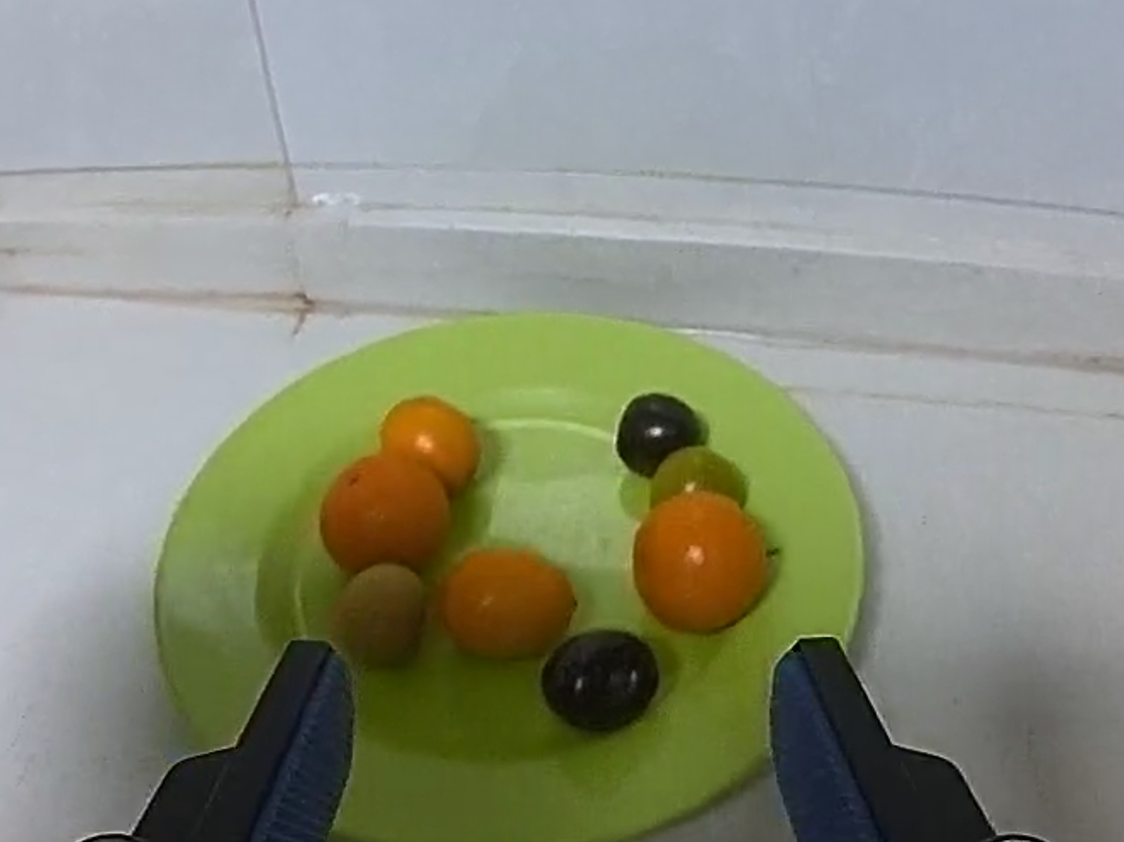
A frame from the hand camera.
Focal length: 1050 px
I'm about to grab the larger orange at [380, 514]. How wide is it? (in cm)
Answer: About 4.1 centimetres across.
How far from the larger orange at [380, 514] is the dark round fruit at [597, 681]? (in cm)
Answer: Just about 8.7 centimetres.
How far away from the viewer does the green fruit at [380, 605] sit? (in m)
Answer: Close to 0.290 metres.
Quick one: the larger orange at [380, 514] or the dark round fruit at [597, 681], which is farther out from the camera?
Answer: The larger orange is more distant.
